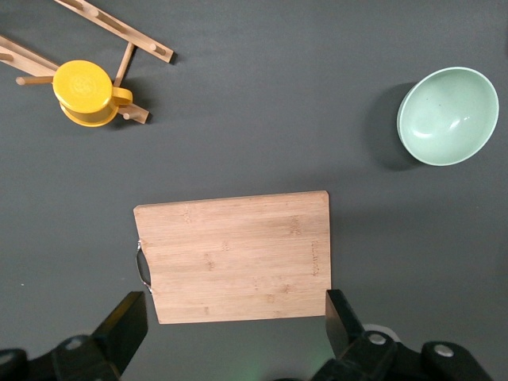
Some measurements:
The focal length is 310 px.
The real-world width of the cutting board at (239, 258) is close to 12.8 in.
The direct distance between the pale green bowl at (447, 118) and the cutting board at (239, 258) works out to 15.9 in.
